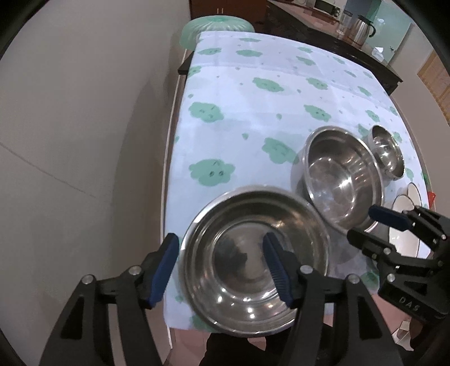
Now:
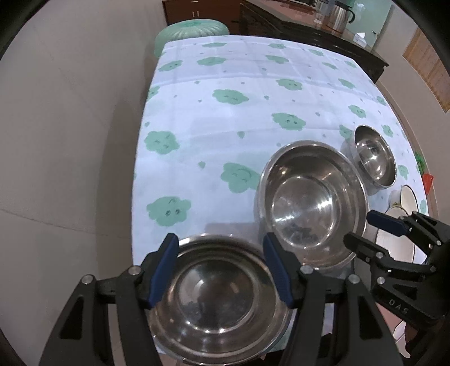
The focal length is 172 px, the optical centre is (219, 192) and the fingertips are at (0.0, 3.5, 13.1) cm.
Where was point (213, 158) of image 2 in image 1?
[254, 132]
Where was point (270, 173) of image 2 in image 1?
[309, 148]
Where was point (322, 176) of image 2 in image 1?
[345, 160]
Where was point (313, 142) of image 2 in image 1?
[341, 129]
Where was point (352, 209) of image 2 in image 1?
[370, 191]
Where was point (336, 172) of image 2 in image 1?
[358, 158]
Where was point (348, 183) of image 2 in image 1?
[367, 169]
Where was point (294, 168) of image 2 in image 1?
[323, 150]
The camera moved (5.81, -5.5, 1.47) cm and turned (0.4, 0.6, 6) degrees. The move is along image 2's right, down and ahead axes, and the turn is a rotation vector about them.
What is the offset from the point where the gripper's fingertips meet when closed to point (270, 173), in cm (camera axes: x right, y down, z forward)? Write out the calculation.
Match in image 1: (309, 148)
Lens distortion: too large to triangulate
Depth: about 20.3 cm
Right of the camera: about 6.2 cm
Down from the camera: about -2.3 cm
Offset = (right, down, depth) - fingertips = (6.2, -2.3, 20.3) - (0.0, 3.5, 13.1) = (6.2, -5.8, 7.2) cm
Is that point where the fingertips would close? no
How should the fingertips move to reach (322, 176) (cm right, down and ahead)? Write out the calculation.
Match in image 1: (345, 160)
Lens distortion: too large to triangulate
Depth: about 24.2 cm
Right of the camera: about 16.5 cm
Down from the camera: about -2.6 cm
Offset = (right, down, depth) - fingertips = (16.5, -2.6, 24.2) - (0.0, 3.5, 13.1) = (16.5, -6.1, 11.1) cm
Is that point where the fingertips would close? no
